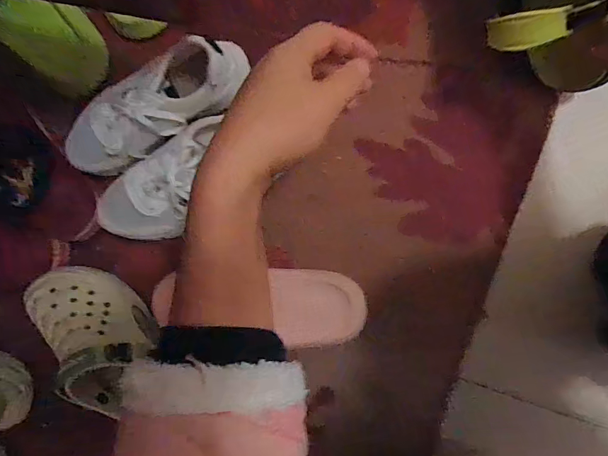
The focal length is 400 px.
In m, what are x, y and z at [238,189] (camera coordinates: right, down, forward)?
(-0.033, -0.020, 0.201)

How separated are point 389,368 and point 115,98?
1.478ft

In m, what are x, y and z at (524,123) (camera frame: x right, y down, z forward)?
(0.255, -0.121, 0.459)

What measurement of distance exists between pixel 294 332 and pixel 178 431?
0.906 ft

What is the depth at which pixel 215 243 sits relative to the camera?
19.1 centimetres

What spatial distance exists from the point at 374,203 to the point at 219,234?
1.082 feet

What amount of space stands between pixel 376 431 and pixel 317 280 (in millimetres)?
180

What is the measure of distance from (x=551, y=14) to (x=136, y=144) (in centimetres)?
43.5

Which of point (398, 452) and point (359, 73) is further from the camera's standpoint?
point (398, 452)

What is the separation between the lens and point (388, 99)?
18.77 inches

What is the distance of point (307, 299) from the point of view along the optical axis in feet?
1.49

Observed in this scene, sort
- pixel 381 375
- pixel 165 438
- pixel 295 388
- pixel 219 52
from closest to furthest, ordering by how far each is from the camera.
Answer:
pixel 165 438 < pixel 295 388 < pixel 219 52 < pixel 381 375

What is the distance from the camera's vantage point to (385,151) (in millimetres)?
486

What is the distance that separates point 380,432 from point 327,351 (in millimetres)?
107

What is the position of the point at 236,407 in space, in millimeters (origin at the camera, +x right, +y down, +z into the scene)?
(-29, 78, 172)

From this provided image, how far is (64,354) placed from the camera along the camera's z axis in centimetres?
46.5

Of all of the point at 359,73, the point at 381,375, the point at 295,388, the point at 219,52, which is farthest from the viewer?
the point at 381,375

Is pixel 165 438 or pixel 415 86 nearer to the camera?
pixel 165 438

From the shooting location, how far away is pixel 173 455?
16.4cm

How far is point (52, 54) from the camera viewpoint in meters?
0.49

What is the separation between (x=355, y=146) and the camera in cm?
48.5

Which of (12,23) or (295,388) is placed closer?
(295,388)

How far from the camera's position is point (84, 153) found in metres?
0.49
